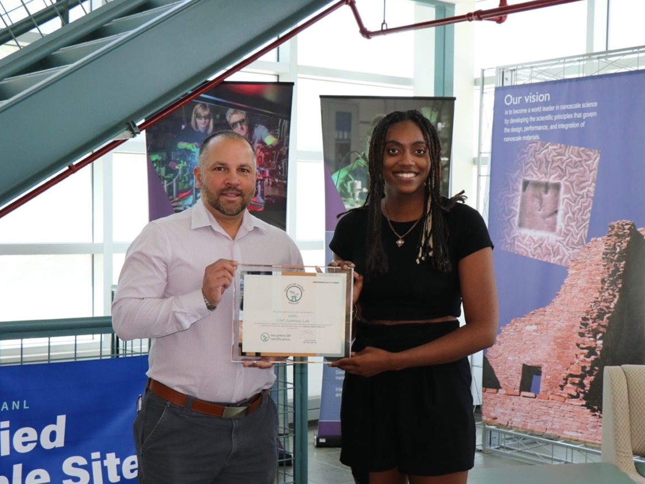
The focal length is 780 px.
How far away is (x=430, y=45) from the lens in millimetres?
7929

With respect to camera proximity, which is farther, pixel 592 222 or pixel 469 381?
pixel 592 222

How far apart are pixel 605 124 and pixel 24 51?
4022 mm

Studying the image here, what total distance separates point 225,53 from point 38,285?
4115mm

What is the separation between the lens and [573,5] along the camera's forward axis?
7041 millimetres

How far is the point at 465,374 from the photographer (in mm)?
2376

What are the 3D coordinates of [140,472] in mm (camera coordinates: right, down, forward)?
(-572, 725, 2468)

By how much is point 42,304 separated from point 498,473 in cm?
440

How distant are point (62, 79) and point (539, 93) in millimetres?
4355

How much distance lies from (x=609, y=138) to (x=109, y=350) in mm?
4086

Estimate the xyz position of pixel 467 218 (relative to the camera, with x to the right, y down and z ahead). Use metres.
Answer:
(0.44, -0.07, 2.35)

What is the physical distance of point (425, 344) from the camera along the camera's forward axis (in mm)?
2254

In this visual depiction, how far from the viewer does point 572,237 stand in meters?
5.67

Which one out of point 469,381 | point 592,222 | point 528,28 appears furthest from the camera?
point 528,28

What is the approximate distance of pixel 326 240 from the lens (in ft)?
20.6

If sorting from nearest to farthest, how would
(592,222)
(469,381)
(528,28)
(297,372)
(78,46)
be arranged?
(469,381) → (78,46) → (297,372) → (592,222) → (528,28)

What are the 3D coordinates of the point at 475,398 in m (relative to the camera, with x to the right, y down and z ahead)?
(1.49, 1.53, 7.65)

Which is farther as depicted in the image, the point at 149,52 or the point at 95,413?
the point at 95,413

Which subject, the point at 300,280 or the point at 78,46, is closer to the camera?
the point at 300,280

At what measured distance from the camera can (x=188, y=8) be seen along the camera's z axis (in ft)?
8.84

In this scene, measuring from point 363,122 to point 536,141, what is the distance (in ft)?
4.44

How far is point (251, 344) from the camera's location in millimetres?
2392

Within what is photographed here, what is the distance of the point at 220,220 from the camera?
252cm
